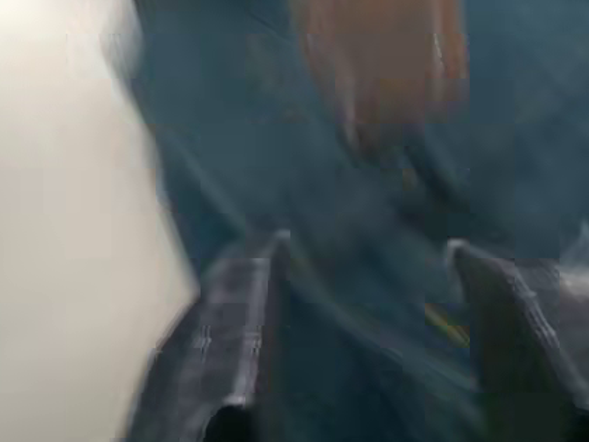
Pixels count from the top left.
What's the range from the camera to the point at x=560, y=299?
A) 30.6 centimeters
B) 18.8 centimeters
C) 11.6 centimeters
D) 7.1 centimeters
D
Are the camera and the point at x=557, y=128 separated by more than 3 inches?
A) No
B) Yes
B
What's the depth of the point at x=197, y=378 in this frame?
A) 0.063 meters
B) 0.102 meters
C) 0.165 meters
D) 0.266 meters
A
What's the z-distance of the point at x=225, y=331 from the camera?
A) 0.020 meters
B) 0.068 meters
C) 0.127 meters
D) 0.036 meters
B
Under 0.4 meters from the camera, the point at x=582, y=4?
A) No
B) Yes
B
